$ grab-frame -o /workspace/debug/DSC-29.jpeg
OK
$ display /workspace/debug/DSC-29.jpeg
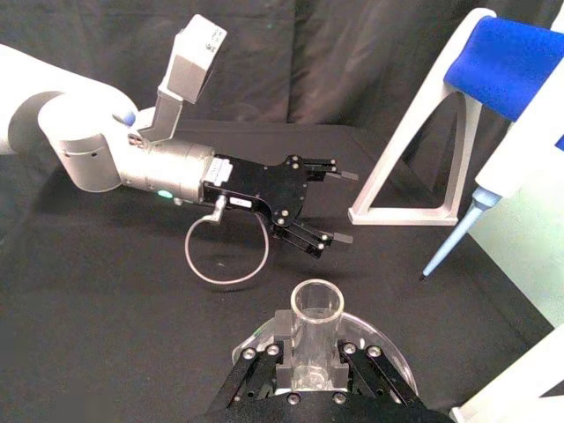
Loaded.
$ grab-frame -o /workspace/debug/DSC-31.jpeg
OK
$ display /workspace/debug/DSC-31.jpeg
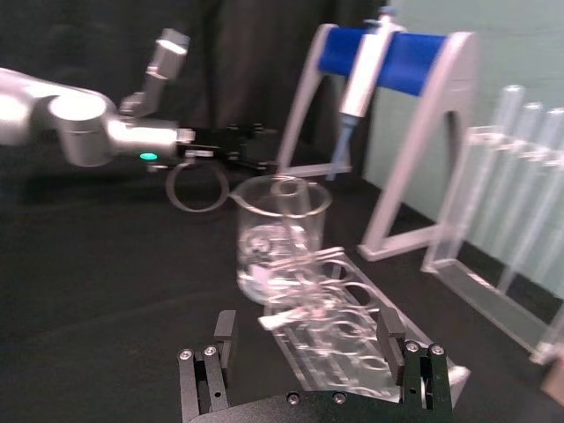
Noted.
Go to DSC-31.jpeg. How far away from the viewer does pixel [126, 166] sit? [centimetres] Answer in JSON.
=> {"answer_cm": 68.1}
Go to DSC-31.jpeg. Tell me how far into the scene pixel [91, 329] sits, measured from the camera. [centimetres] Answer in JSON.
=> {"answer_cm": 33.8}
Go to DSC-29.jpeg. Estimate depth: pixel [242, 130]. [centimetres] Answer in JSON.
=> {"answer_cm": 70.7}
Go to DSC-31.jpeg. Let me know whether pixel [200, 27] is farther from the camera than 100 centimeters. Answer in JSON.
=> {"answer": false}
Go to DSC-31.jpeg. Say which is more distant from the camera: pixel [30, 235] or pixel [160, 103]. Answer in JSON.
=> {"answer": "pixel [160, 103]"}
